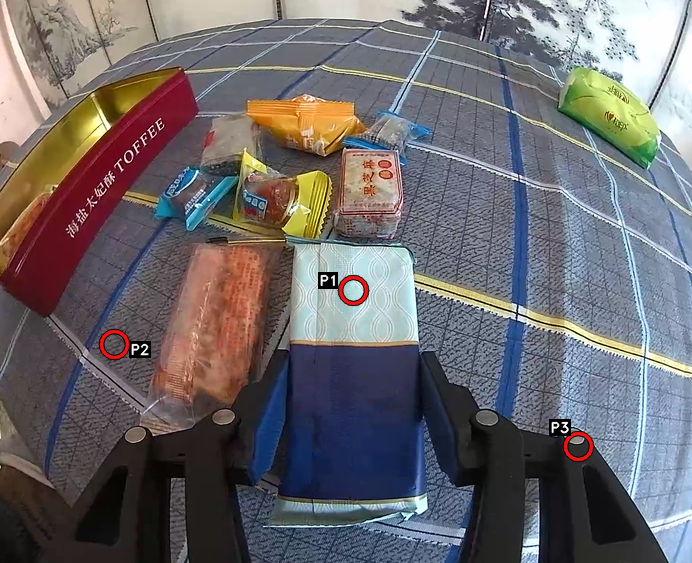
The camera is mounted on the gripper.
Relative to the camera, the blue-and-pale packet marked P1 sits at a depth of 12 centimetres.
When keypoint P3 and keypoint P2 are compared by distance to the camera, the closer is keypoint P3.
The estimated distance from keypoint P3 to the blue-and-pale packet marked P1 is 10 centimetres.
